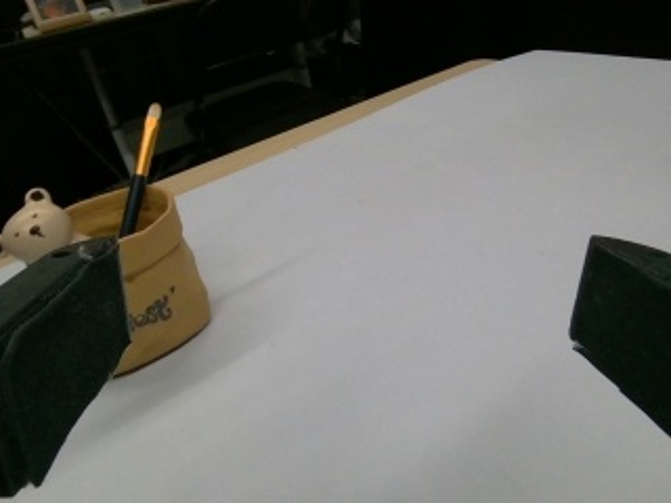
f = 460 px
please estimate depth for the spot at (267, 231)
About 13.6 inches.
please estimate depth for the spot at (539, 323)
About 9.3 inches.
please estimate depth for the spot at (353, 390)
About 8.5 inches.
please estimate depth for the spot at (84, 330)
About 3.0 inches.
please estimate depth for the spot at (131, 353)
About 9.3 inches.
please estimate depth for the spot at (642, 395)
About 3.1 inches.
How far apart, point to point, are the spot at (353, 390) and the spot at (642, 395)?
Around 5.9 inches, point to point.
